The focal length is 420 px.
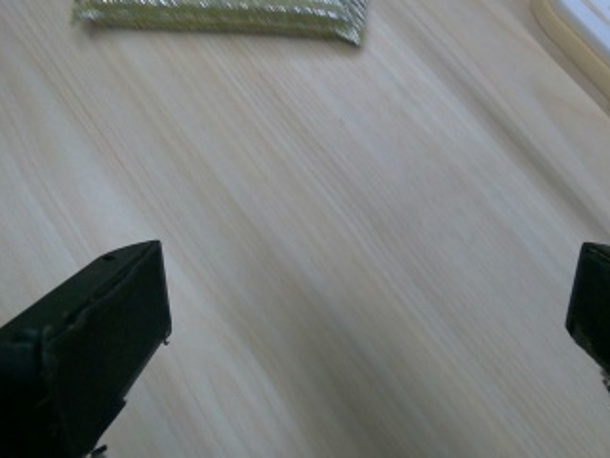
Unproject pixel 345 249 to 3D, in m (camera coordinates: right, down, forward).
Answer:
(0.017, 0.008, 0.165)

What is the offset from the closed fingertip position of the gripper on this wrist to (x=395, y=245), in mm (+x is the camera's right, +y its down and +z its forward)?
(20, 0, 53)

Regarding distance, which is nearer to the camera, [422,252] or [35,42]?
[422,252]

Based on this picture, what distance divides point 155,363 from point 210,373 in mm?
21

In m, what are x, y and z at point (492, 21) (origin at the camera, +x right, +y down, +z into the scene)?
(0.087, -0.096, 0.186)

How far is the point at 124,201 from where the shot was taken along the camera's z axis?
0.174 meters

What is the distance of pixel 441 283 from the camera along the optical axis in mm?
160

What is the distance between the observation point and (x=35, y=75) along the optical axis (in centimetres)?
19.0

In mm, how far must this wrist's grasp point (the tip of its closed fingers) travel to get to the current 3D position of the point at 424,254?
60

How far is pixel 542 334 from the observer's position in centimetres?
15.3

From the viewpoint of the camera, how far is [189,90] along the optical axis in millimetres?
185

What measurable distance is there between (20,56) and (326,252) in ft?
0.538

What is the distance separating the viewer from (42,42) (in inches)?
7.63

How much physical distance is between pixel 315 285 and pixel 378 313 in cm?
2.7

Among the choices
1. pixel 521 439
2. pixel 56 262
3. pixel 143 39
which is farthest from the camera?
pixel 143 39

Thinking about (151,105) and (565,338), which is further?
(151,105)

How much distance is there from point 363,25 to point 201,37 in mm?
74

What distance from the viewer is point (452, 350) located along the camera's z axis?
0.506ft

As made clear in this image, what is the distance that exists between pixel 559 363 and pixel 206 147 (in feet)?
0.540

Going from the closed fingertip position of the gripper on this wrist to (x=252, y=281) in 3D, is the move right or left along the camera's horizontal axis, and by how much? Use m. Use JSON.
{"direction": "left", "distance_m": 0.036}

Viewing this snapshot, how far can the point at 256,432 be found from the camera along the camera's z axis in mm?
152

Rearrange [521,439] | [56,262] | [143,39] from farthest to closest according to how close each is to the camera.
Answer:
[143,39]
[56,262]
[521,439]

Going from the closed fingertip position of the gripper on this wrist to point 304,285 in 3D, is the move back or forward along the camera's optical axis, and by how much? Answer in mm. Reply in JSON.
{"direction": "forward", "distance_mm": 51}

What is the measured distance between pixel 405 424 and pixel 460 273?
0.198ft

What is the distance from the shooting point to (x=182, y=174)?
176 mm

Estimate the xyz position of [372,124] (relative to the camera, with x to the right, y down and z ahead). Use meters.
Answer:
(0.029, -0.045, 0.177)
